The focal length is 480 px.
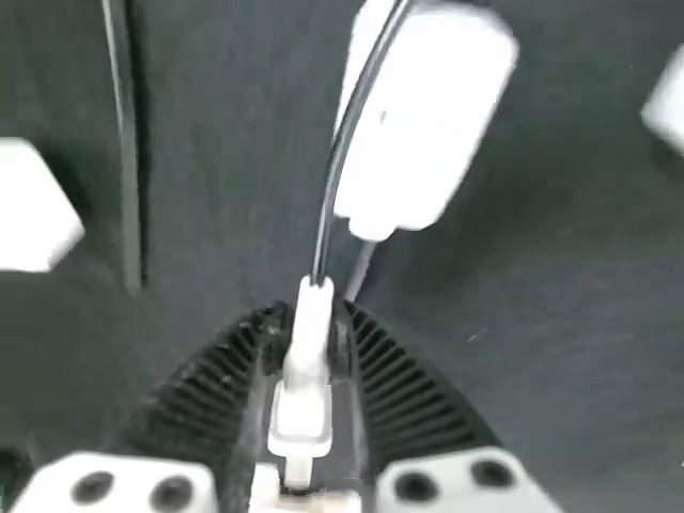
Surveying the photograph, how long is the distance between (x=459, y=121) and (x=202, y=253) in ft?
0.31

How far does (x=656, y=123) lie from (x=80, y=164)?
0.15 meters

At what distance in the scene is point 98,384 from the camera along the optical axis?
0.22 meters

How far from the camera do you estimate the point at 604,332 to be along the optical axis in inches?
6.77

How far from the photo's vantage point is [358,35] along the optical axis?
104mm

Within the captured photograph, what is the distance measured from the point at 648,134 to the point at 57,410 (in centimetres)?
26.6

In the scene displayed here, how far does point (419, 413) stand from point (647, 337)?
12.3 cm

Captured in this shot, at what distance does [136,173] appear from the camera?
140 mm

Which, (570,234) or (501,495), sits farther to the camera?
(570,234)

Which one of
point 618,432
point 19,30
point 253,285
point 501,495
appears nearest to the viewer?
point 501,495

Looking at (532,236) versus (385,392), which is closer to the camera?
(385,392)

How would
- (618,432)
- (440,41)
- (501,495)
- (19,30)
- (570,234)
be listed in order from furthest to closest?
(618,432)
(570,234)
(19,30)
(440,41)
(501,495)

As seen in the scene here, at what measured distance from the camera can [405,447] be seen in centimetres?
8.4

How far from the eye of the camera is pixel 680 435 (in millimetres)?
214

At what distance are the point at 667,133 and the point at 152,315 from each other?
17.3 centimetres

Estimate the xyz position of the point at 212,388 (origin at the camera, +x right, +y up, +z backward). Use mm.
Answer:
(-25, -28, -97)

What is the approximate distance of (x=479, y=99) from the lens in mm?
102

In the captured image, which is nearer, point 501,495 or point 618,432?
point 501,495

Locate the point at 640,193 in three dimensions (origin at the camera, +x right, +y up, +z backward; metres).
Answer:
(0.083, 0.015, -0.133)

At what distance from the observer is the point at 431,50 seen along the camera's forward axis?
0.313 ft

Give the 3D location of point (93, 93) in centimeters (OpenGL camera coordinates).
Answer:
(-6.2, 4.0, -12.5)

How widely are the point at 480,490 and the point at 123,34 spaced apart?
12.0 centimetres

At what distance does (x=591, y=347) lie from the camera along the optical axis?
0.584 feet
